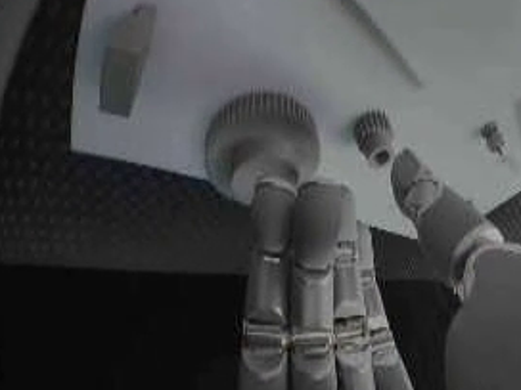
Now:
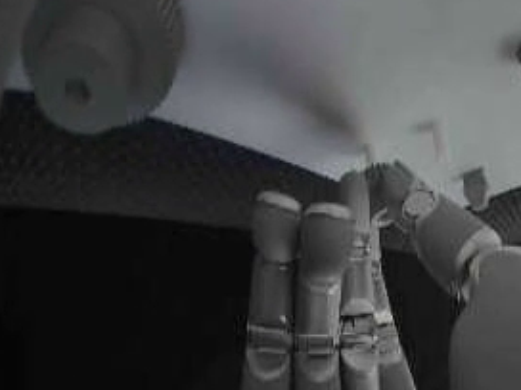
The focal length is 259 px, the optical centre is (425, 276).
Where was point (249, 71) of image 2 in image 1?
[340, 170]
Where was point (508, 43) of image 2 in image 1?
[474, 131]
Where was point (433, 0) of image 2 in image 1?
[436, 124]
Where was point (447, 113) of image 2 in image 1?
[445, 173]
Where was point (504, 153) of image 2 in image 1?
[484, 186]
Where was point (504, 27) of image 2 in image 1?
[472, 124]
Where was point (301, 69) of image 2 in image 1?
[368, 167]
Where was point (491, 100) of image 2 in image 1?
[470, 159]
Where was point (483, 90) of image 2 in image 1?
[465, 156]
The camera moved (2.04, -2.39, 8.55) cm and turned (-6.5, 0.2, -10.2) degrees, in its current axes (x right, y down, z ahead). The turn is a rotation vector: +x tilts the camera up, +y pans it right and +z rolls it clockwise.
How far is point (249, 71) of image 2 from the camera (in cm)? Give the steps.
Match in image 1: (340, 170)
Lens distortion: too large to triangulate
Depth by eye: about 7.3 cm
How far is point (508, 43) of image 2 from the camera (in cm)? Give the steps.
Match in image 1: (474, 131)
Lens distortion: too large to triangulate
Depth by eye: about 8.7 cm
